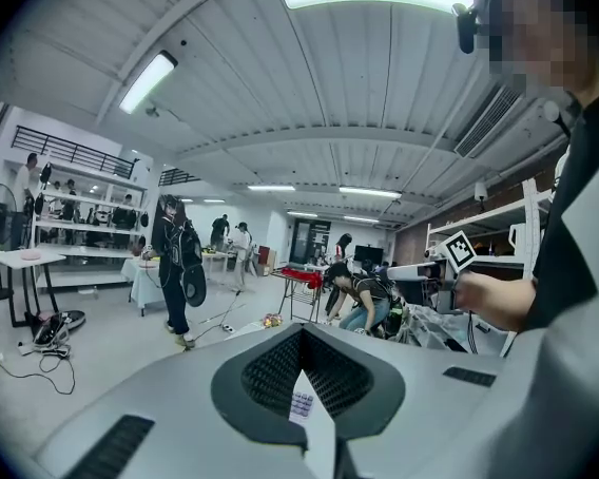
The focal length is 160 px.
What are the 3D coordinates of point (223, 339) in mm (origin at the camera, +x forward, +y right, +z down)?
(1650, -944, 1223)

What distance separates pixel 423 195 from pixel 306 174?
3019 millimetres

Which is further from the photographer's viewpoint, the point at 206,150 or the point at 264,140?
the point at 206,150

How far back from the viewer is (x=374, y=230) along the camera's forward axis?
5004 mm

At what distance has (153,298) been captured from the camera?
5.469ft

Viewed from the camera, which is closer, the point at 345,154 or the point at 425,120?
the point at 425,120

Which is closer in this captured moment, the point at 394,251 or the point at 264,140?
the point at 264,140

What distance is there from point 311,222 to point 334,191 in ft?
4.429

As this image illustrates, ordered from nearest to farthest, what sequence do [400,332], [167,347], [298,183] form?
[167,347]
[400,332]
[298,183]

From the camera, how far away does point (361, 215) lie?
4.950 m

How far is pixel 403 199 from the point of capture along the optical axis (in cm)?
359.3

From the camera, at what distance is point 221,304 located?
2.613 meters

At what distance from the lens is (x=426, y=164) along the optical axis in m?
2.190

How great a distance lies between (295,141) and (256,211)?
322.9 centimetres

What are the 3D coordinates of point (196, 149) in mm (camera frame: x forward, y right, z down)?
(2857, -2214, -1973)

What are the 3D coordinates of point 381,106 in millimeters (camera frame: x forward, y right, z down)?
(1421, 936, -1549)

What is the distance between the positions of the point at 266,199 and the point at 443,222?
503.6 cm

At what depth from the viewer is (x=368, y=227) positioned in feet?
16.548

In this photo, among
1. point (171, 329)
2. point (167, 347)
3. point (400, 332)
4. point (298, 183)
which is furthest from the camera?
point (298, 183)

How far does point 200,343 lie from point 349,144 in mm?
3436

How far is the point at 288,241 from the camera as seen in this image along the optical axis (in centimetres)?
515.5

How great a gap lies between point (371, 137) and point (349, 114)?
0.411 meters

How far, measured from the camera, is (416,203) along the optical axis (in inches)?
139.22
